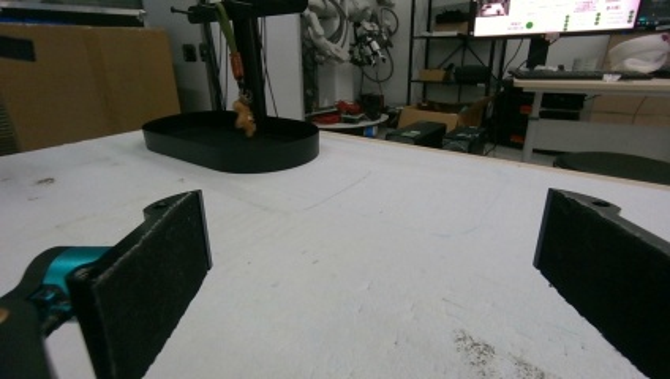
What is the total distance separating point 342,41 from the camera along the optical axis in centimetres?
270.7

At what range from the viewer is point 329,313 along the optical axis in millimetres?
186

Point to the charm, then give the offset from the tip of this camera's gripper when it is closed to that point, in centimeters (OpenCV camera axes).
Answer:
[245,119], offset (-14.3, -11.2, 40.5)

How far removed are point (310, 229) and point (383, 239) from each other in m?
0.058

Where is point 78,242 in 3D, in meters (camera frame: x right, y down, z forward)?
(-0.196, 0.041, 0.261)

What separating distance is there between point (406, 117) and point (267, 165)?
97.99 inches

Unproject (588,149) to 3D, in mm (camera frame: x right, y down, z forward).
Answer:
(1198, -188, 1608)

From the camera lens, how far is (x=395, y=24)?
10.024ft

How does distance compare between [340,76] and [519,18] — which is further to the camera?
[340,76]

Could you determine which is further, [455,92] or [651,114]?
[455,92]

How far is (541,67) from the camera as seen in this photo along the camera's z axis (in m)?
1.487

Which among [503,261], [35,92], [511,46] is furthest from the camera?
[511,46]

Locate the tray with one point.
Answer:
[229, 146]

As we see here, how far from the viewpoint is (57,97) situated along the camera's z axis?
129.0cm

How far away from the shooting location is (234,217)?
293 mm

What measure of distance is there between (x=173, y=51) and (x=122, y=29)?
1.638 feet

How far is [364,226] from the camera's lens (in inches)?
10.74

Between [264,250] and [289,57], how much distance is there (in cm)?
214.4

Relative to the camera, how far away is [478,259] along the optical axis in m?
0.228
